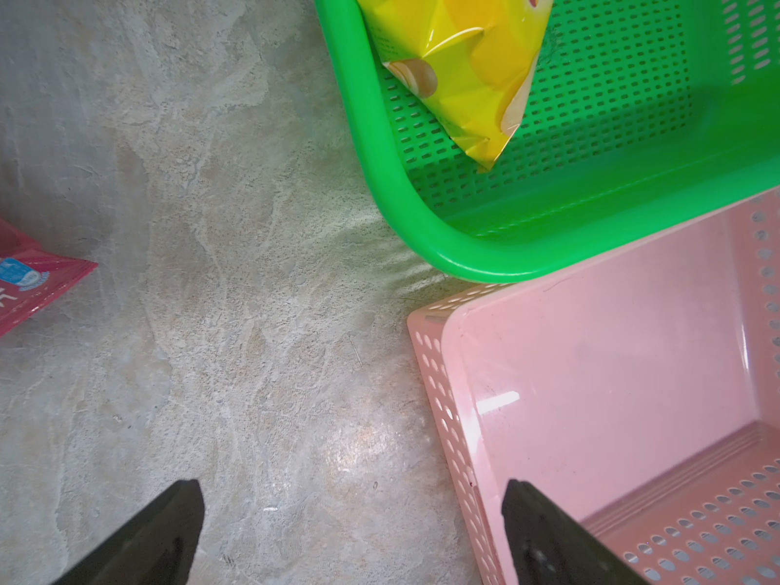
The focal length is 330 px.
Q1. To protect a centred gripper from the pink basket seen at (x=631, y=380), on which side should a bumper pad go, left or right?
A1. right

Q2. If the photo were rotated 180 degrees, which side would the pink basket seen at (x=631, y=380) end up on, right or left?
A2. left

